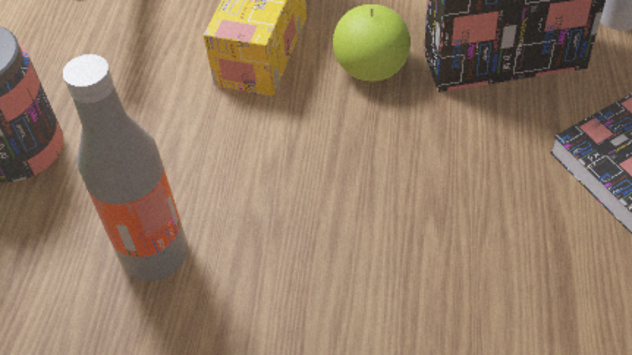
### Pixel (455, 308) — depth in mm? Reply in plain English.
Pixel (455, 308) lies at roughly 723 millimeters from the camera.

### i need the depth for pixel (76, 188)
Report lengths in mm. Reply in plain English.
From the lens, pixel (76, 188) is about 825 millimeters away.

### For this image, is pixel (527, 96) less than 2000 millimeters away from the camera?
yes

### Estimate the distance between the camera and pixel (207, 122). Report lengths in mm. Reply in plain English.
The picture puts pixel (207, 122) at a depth of 866 millimeters.

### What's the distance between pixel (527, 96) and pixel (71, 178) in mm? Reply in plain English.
The straight-line distance between pixel (527, 96) and pixel (71, 178) is 460 millimeters.

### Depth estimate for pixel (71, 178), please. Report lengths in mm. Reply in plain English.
Pixel (71, 178) lies at roughly 833 millimeters from the camera.

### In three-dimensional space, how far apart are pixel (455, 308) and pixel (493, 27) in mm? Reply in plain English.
As the crow flies, pixel (455, 308) to pixel (493, 27) is 278 millimeters.

